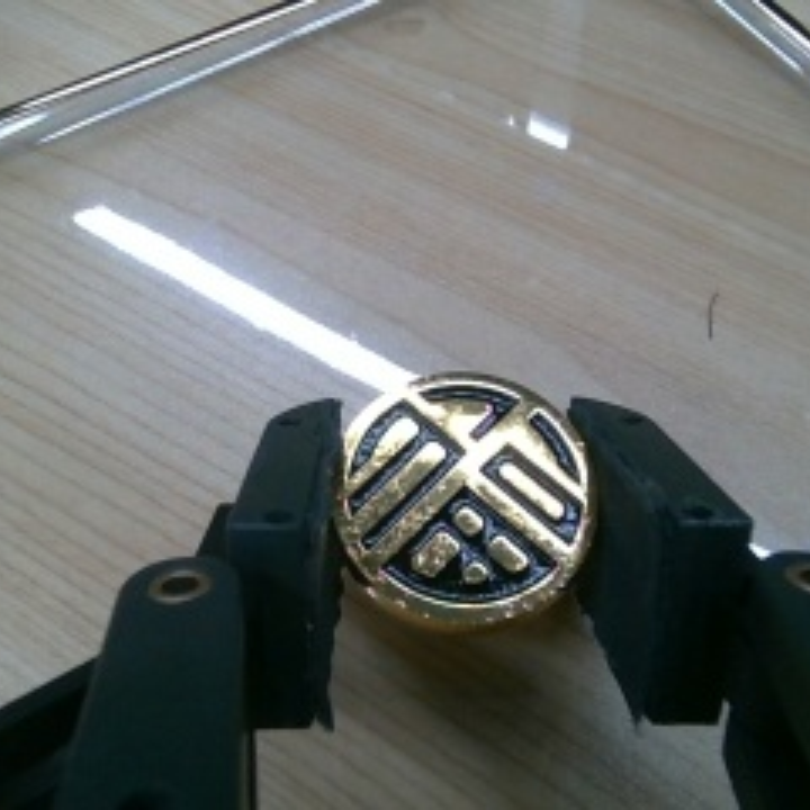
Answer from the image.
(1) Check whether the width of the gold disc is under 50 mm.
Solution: Yes.
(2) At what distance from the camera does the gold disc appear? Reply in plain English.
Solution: The depth is 75 mm.
